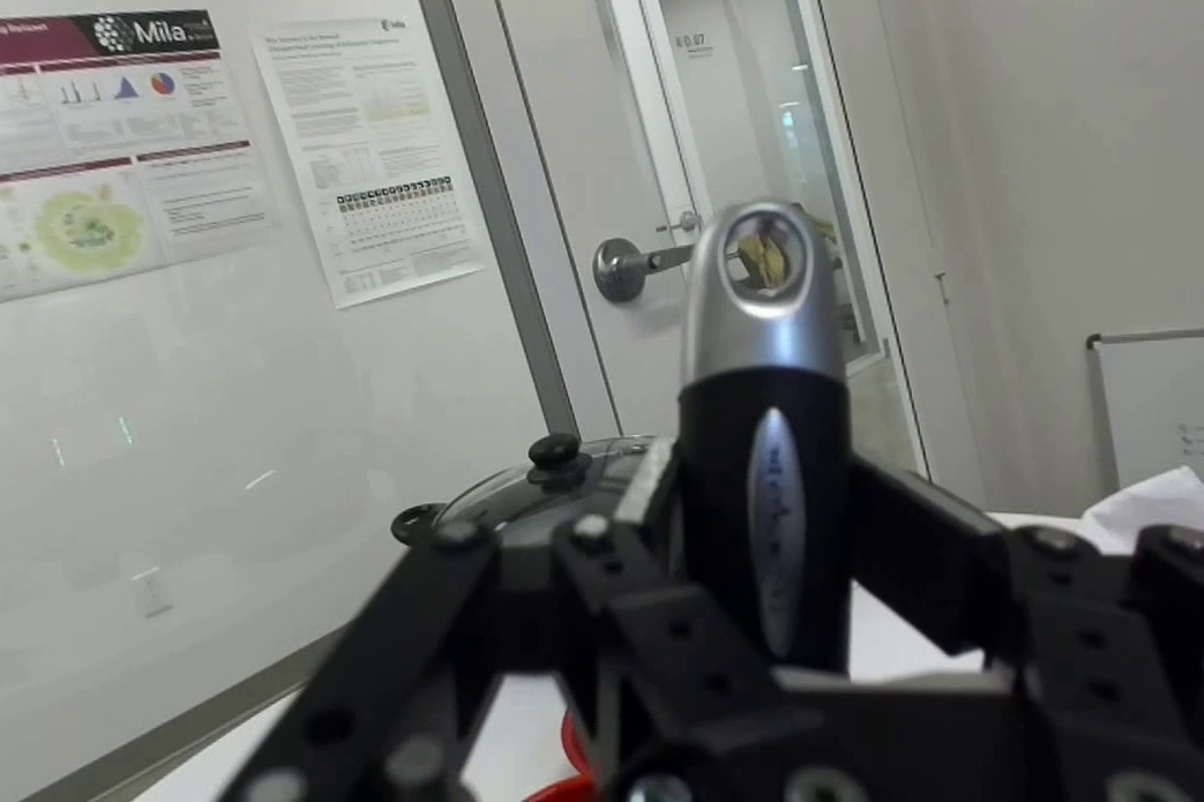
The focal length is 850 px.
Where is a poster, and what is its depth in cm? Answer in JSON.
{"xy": [350, 73], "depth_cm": 170.9}
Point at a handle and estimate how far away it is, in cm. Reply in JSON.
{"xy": [622, 267], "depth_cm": 123.1}
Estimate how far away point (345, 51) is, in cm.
170.4
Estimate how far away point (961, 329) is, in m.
2.013
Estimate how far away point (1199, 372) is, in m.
1.694
